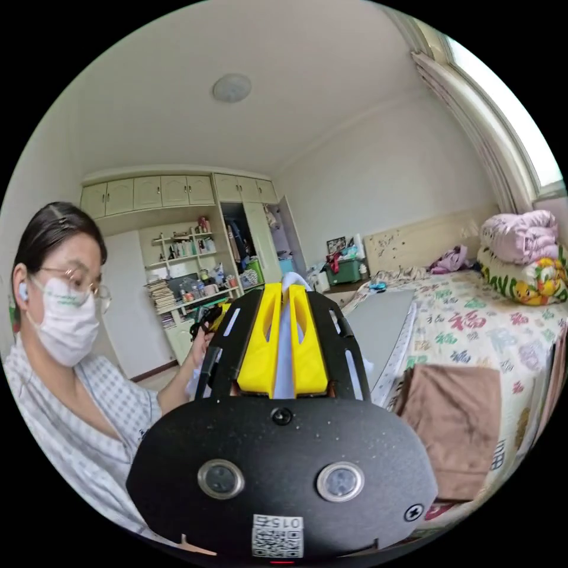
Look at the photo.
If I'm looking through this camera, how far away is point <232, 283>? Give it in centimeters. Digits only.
238.6

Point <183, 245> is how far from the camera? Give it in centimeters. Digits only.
228.1

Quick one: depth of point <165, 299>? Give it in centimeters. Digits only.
181.0

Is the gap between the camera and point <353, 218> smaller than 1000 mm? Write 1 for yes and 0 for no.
0

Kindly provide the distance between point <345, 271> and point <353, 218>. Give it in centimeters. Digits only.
80.4

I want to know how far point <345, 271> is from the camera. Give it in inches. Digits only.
83.7

